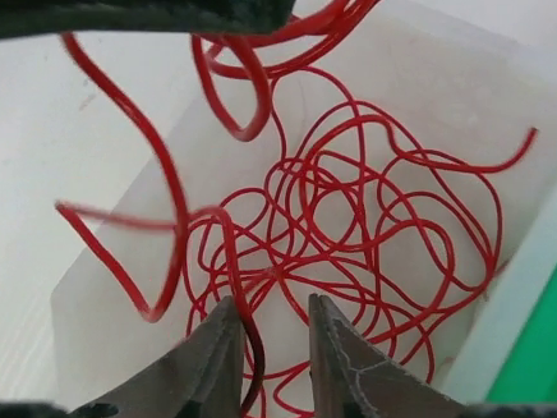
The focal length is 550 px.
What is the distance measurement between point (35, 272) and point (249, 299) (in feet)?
0.354

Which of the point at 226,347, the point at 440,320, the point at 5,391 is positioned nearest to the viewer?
the point at 226,347

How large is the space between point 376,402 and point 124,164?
0.727 feet

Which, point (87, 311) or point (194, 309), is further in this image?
point (194, 309)

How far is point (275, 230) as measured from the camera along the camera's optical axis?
0.777 ft

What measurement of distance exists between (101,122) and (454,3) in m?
0.184

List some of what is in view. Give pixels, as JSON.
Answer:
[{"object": "red strand", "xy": [251, 349]}]

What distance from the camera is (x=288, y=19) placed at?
0.077 m

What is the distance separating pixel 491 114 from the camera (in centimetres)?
18.8

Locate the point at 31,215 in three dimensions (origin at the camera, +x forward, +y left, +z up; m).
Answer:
(0.272, 0.122, -0.003)

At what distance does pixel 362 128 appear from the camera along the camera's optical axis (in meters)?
0.244

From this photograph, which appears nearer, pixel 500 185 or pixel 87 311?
pixel 87 311

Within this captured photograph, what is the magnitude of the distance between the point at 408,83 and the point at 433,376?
0.359 ft

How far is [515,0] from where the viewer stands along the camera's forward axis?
0.876 ft

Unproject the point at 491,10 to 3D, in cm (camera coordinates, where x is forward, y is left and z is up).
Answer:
(26.7, -10.1, 9.4)

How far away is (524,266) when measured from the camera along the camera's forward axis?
14.3cm

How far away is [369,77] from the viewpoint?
21.4cm

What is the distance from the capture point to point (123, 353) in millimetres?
198
